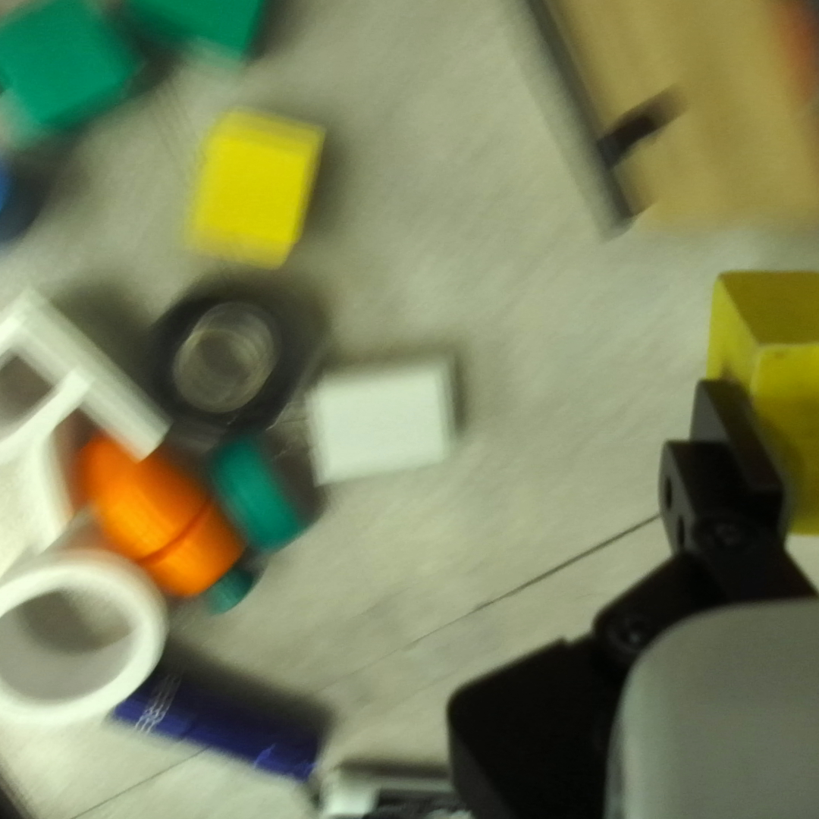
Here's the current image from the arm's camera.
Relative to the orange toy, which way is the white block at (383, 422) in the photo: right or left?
right
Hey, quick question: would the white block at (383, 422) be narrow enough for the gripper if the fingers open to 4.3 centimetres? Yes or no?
no
